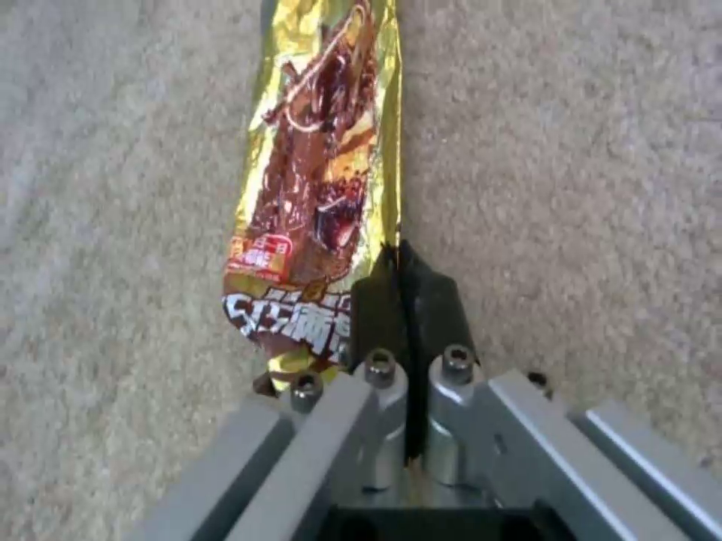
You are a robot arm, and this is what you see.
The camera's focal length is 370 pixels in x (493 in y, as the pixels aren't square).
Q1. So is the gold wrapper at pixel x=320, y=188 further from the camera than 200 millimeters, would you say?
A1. no

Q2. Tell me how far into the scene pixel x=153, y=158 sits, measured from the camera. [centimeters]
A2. 17.6

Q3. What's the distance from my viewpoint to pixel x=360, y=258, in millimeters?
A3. 134

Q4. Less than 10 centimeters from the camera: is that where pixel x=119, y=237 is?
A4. no

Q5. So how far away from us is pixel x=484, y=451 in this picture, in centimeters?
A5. 8.4

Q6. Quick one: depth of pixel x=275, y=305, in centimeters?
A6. 13.1

